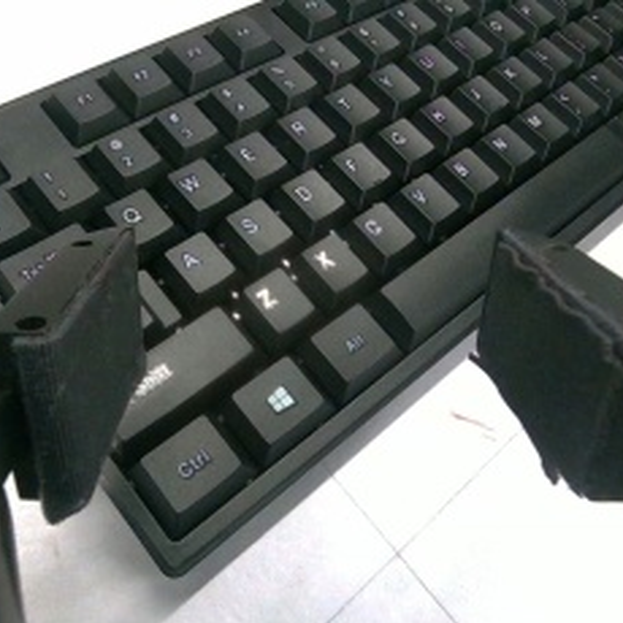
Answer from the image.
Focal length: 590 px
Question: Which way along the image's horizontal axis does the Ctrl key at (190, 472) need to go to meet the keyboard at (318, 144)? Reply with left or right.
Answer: right

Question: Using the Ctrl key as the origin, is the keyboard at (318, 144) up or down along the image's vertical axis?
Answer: up

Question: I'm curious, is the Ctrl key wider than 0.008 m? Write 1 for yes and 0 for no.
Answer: 1

